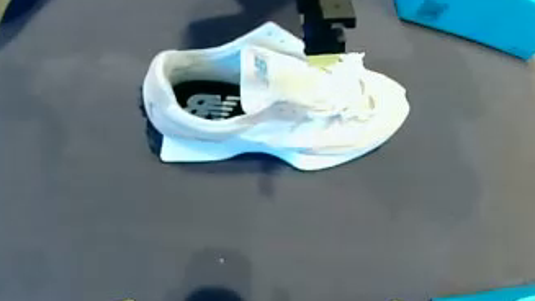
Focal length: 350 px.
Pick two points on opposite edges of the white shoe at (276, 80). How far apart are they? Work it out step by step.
Real size ≈ 12.2 cm
Opposite edges: (272, 154), (279, 28)
Apparent size = √((279 - 272)² + (154 - 28)²) = 126 px
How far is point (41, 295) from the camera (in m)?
0.313
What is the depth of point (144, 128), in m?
0.375
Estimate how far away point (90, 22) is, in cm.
40.5
